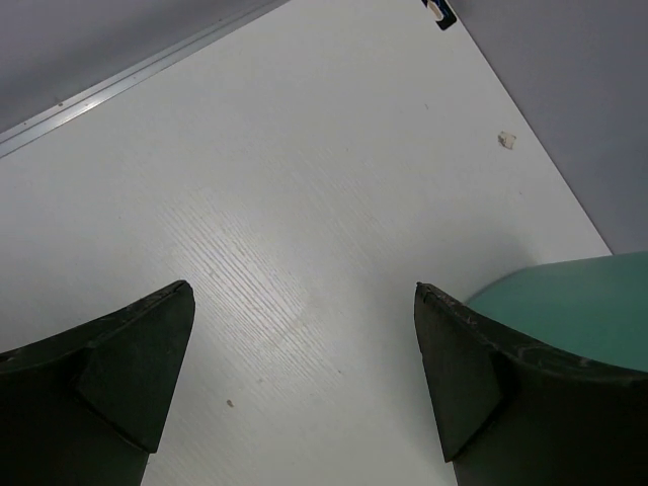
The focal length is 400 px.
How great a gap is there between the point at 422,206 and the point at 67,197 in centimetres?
32.8

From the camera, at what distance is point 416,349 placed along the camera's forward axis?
397 millimetres

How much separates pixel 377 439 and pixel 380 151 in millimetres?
283

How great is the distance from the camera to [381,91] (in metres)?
0.425

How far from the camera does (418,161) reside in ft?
1.416

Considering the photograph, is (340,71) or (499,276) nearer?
(340,71)

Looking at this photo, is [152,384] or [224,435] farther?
[224,435]

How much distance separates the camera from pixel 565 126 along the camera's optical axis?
48.1 cm

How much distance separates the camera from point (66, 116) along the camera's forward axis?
0.307m

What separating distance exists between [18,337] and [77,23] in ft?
0.743

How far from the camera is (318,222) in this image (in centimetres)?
37.5

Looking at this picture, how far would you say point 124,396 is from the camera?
97 millimetres

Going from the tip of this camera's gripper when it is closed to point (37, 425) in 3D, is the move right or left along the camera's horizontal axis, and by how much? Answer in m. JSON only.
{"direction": "left", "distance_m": 0.043}

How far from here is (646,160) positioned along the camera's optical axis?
445mm

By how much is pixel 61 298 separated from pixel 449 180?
38.6cm

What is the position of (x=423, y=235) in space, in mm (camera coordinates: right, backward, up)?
(114, -420, 12)

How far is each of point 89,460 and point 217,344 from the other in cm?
24.4

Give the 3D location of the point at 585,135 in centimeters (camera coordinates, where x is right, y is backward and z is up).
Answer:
(32.4, -47.2, 13.4)

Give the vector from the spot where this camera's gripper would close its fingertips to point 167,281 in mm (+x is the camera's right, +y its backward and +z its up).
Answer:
(-113, -166, -11)

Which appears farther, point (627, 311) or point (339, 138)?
point (339, 138)

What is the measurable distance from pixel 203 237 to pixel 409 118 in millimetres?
259

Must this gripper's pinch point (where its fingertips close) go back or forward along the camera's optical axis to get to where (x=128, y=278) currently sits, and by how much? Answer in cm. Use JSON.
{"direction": "forward", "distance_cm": 15.5}

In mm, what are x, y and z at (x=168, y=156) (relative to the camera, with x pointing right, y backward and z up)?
(-123, -329, 75)

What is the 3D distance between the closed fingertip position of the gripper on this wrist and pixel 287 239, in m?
0.213

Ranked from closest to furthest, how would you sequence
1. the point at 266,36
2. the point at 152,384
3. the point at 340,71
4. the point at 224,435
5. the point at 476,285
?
the point at 152,384 → the point at 224,435 → the point at 266,36 → the point at 340,71 → the point at 476,285

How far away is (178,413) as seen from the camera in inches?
11.98

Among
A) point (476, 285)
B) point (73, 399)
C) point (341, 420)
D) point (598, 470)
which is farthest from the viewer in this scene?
point (476, 285)
